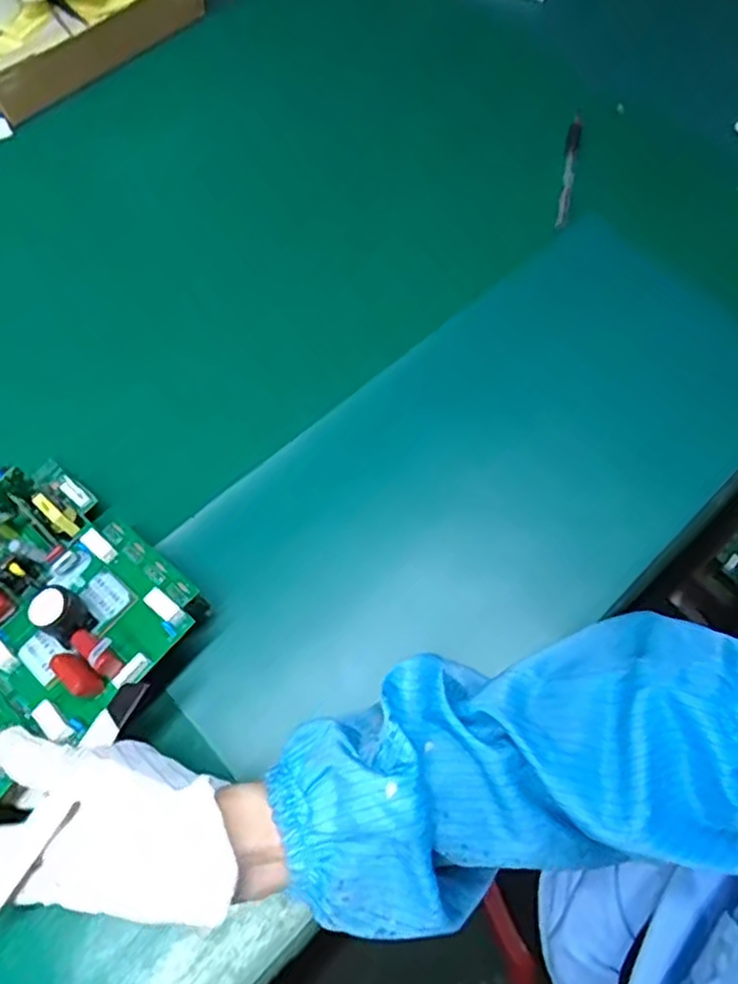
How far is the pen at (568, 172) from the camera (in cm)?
54.9
